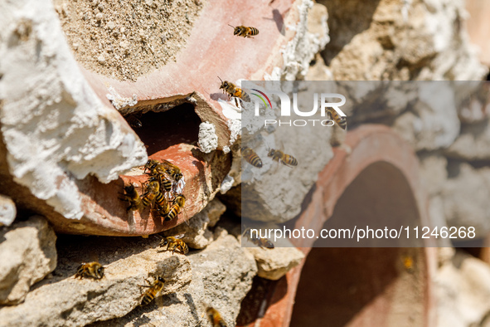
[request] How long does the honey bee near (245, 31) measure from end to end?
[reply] 1.4 centimeters
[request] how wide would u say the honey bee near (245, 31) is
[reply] 0.5 centimeters
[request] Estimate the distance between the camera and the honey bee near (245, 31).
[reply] 33.6 centimeters
